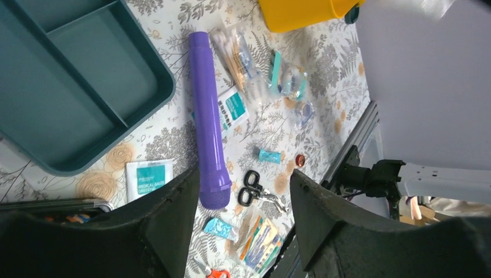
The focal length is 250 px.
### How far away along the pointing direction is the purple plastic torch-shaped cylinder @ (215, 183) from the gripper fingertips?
About 0.085 metres.

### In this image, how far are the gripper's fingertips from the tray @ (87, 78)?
About 0.208 metres.

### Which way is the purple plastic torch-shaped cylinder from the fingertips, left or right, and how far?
Left by 0.038 metres.

